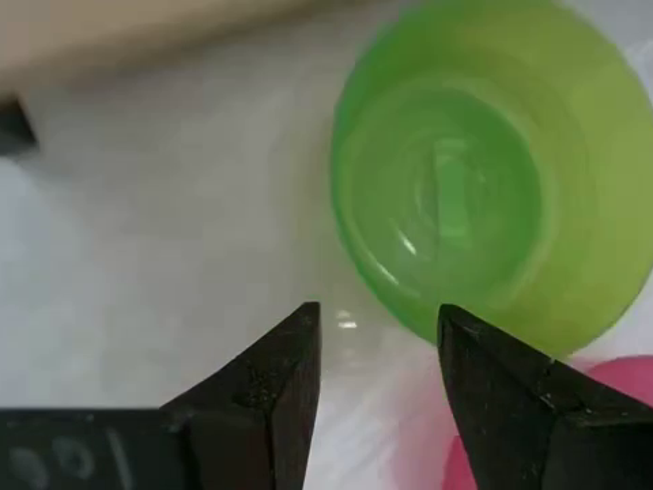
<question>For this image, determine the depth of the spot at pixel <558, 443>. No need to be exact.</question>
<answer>0.06 m</answer>
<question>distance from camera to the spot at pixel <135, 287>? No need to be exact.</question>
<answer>0.16 m</answer>
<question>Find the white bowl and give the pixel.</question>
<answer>white bowl not visible</answer>
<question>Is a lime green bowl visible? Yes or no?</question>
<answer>yes</answer>
